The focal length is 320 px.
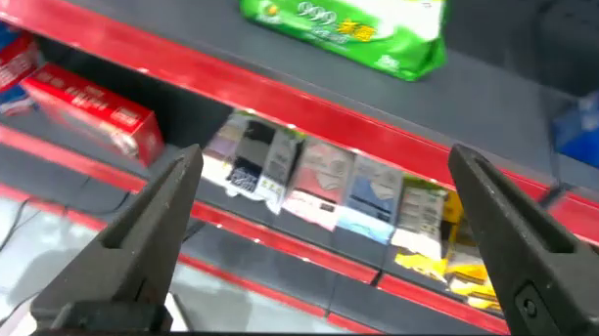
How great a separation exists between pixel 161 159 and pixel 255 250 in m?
0.471

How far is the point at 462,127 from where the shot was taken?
31.0cm

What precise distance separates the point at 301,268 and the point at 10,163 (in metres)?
1.016

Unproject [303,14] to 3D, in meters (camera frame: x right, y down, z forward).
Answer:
(0.004, -0.145, 0.302)

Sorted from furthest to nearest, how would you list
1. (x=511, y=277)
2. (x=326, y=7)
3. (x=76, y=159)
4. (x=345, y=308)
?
(x=345, y=308)
(x=76, y=159)
(x=326, y=7)
(x=511, y=277)

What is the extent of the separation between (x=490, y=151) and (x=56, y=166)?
48.85 inches

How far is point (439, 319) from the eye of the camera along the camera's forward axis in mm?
1018

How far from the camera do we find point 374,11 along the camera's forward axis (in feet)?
0.929

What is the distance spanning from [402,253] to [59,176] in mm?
1082

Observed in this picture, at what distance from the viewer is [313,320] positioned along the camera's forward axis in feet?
3.415

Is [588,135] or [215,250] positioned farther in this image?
[215,250]

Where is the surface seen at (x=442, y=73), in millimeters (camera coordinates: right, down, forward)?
(155, -103, 350)

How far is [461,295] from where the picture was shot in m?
0.681

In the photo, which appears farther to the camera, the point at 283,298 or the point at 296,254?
the point at 283,298

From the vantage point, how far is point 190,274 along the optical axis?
1059 mm

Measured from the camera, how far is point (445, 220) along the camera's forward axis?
0.738m

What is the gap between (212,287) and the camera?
41.41 inches

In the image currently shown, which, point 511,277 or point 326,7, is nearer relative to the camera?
point 511,277

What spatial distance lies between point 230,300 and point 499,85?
0.970 metres

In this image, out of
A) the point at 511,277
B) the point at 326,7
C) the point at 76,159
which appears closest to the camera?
the point at 511,277

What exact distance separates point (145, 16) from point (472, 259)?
72.1 cm

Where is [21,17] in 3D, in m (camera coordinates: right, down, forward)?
(-0.280, -0.152, 0.321)

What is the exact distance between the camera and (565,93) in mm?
380
